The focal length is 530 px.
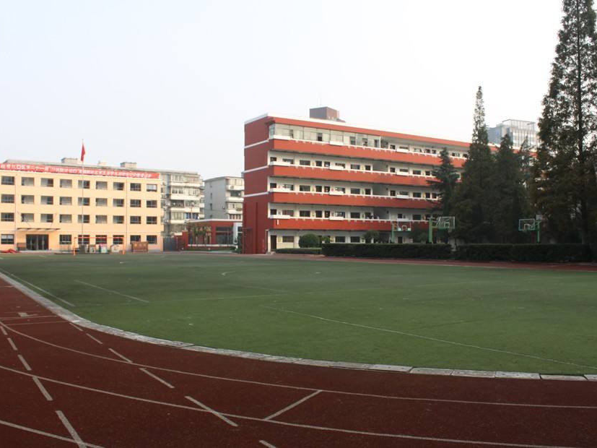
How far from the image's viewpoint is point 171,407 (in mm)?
6007

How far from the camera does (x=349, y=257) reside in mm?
53308

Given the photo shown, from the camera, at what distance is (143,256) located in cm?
6248

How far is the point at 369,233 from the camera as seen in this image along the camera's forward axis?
70497 millimetres

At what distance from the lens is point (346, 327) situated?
11.3 meters

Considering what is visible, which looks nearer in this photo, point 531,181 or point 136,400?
point 136,400

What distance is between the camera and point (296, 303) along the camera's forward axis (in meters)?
15.5

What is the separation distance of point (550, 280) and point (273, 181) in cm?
4968

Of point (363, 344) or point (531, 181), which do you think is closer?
point (363, 344)

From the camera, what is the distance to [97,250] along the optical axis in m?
77.5

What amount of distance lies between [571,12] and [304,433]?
45.2 metres

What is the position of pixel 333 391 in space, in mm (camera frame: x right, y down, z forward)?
(429, 2060, 6525)

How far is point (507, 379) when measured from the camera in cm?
689

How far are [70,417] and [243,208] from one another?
6896cm

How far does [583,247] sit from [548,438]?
36398 mm

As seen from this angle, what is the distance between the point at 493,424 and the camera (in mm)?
5283

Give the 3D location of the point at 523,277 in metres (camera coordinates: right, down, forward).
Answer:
(10.87, 2.59, 25.26)

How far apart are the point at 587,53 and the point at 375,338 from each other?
3974cm

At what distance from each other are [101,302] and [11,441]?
38.0 feet

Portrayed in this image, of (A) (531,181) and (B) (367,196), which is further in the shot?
(B) (367,196)

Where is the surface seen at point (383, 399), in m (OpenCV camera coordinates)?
(1.00, 2.05, 6.18)

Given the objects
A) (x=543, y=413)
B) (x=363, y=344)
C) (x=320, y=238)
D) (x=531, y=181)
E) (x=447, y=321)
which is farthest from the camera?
(x=320, y=238)

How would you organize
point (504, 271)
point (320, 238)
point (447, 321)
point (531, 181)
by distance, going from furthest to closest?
point (320, 238), point (531, 181), point (504, 271), point (447, 321)
